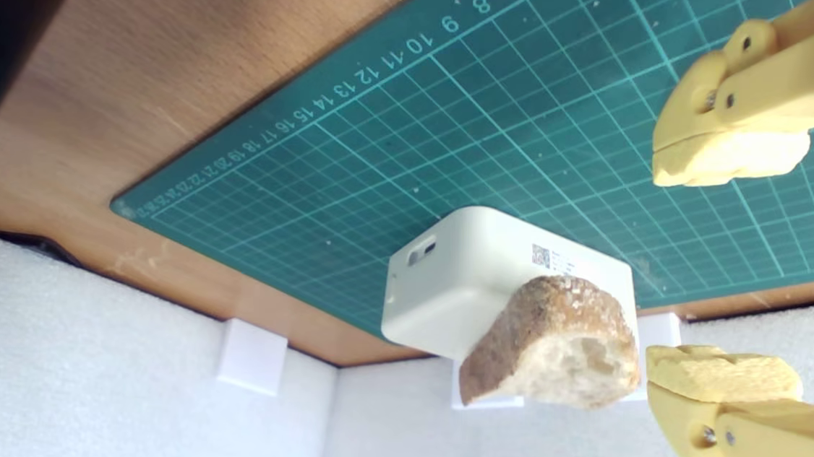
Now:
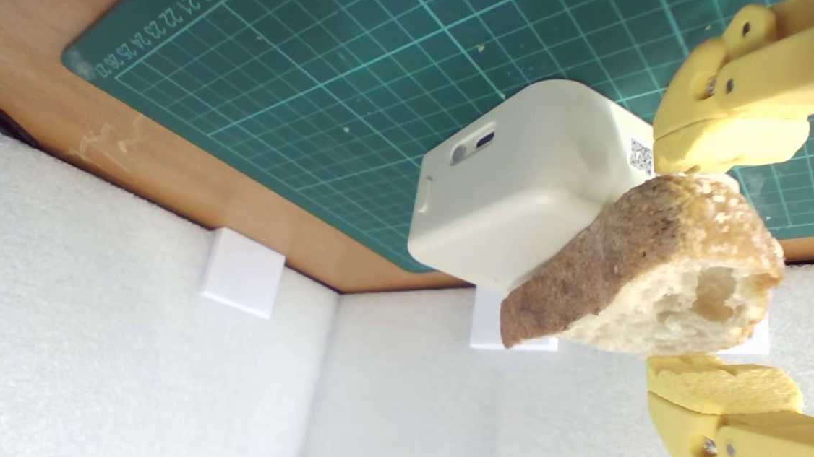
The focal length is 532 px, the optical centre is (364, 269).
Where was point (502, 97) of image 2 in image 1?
[438, 218]
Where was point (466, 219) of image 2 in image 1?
[420, 307]
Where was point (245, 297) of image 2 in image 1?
[255, 378]
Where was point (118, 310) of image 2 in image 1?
[147, 397]
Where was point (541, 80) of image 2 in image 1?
[462, 207]
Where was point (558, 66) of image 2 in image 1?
[472, 198]
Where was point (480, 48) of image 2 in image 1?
[415, 190]
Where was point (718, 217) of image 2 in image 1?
[575, 304]
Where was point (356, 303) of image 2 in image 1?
[353, 375]
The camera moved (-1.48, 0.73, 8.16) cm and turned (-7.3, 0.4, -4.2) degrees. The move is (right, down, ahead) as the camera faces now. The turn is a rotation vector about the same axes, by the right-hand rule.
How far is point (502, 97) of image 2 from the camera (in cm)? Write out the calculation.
Match in image 1: (438, 218)
Lens distortion: small
With the camera's turn undone = (438, 218) rotated by (7.3, -0.4, 4.2) degrees = (442, 154)
Parallax in x = 442 - 502 = -60 px
Pixels from centre = 442 - 364 = 78 px
Depth = (focal length × move right - pixels from centre × move ahead) / parallax = (532 × (-1.48) - 78 × 8.16) / (-60) = (-787.36 - 636.48) / (-60) = -1423.84 / (-60) = 23.7 cm
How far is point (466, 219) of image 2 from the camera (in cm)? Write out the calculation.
Match in image 1: (420, 307)
Lens distortion: small
With the camera's turn undone = (420, 307) rotated by (7.3, -0.4, 4.2) degrees = (416, 243)
Parallax in x = 416 - 466 = -50 px
Pixels from centre = 416 - 364 = 52 px
Depth = (focal length × move right - pixels from centre × move ahead) / parallax = (532 × (-1.48) - 52 × 8.16) / (-50) = (-787.36 - 424.32) / (-50) = -1211.68 / (-50) = 24.2 cm
